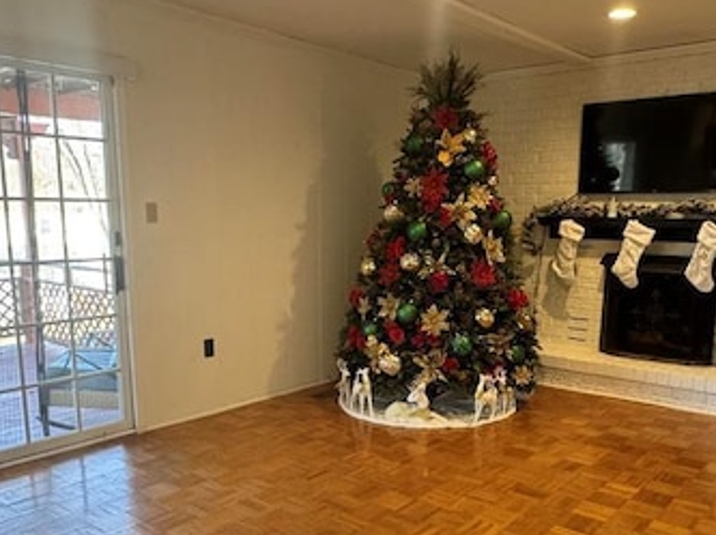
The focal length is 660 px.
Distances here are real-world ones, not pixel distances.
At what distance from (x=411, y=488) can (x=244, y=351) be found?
177cm

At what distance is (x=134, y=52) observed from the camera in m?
3.66

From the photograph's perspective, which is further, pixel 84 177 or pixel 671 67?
pixel 671 67

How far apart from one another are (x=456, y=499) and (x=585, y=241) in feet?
9.06

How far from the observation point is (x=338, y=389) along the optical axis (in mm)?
4540

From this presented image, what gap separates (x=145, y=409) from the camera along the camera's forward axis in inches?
149

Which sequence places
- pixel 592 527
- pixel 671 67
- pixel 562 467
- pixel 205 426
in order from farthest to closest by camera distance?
pixel 671 67
pixel 205 426
pixel 562 467
pixel 592 527

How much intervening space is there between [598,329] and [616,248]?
620 mm

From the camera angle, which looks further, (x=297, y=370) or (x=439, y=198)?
(x=297, y=370)

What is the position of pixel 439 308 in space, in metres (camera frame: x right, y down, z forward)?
(0.50, 0.26, 4.00)

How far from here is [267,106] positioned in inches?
173

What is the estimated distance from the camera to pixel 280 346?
4.60 meters

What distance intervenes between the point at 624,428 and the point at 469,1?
2555mm

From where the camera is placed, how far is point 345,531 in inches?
100

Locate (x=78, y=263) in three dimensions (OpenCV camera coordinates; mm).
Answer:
(-1458, -8, 3532)

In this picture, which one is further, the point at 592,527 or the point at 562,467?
the point at 562,467

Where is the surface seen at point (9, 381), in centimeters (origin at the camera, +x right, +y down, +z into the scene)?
(-172, 58, 329)

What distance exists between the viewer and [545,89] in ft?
17.1

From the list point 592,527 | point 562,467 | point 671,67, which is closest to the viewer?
point 592,527

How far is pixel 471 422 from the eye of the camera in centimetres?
390

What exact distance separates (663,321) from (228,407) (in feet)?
10.1

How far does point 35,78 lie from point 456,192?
231cm

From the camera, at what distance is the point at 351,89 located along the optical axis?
16.3 ft
